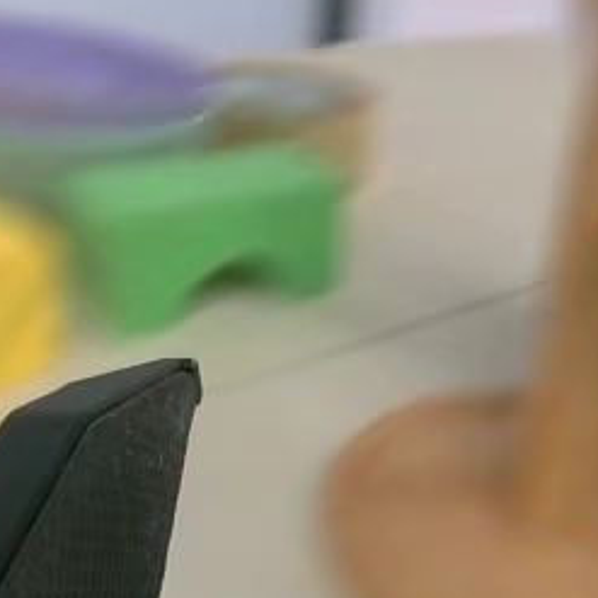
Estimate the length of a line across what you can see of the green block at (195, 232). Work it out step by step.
Actual size: about 10.4 cm
Edge pixels: (79, 258), (341, 200)
Size in pixels = sqrt((341 - 79)^2 + (258 - 200)^2) = 268 px
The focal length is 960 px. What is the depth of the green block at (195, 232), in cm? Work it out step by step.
Distance from the camera = focal length * actual size / size in pixels = 960 * 10.4 / 268 = 37.3 cm
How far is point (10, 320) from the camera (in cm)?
31.8
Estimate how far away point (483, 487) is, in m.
0.287
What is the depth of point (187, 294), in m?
0.367
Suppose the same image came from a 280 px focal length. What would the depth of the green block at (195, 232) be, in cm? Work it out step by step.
Distance from the camera = focal length * actual size / size in pixels = 280 * 10.4 / 268 = 10.9 cm
